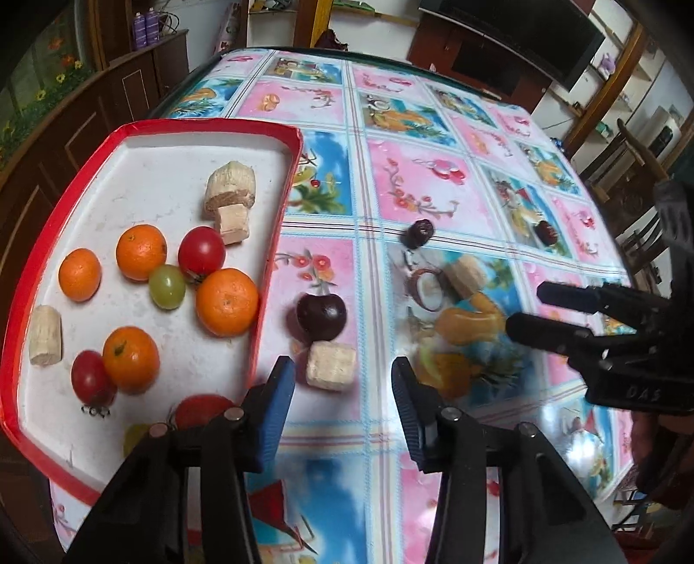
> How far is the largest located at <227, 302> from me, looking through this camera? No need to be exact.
around 12 cm
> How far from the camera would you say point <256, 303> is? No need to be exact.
around 13 cm
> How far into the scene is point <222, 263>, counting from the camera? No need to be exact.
around 14 cm
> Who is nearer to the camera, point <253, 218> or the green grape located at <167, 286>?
the green grape located at <167, 286>
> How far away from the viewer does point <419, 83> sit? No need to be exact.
around 39 cm
